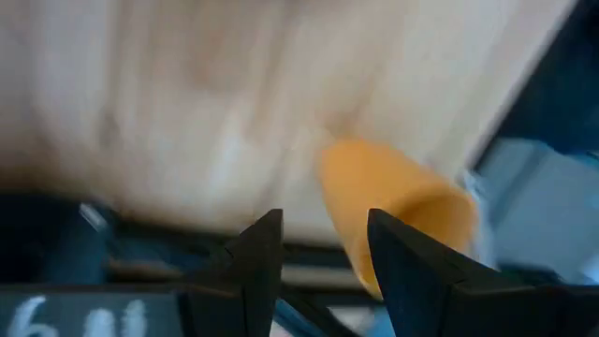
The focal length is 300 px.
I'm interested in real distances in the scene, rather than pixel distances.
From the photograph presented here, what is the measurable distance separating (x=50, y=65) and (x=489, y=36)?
1.038 feet

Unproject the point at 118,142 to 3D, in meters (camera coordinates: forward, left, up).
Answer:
(0.200, 0.121, 0.019)

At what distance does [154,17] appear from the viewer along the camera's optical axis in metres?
0.175

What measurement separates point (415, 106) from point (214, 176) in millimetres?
178

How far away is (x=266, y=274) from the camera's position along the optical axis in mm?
74

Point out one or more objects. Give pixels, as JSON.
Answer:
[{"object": "cup", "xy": [402, 211]}]

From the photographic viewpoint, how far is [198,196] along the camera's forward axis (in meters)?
0.236

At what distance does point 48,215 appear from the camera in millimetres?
189

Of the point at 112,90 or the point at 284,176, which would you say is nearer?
the point at 112,90

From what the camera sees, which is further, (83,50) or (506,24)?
(506,24)

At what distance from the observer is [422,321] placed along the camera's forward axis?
0.069 meters

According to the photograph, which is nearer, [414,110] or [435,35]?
[435,35]

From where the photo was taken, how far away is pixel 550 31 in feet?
0.887

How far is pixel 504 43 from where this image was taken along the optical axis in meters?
0.260

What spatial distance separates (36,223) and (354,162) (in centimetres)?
20.8

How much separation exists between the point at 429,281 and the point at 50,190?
0.777 feet

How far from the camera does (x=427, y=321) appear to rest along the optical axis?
0.067 meters

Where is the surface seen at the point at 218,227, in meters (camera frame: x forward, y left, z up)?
(0.255, 0.070, -0.048)
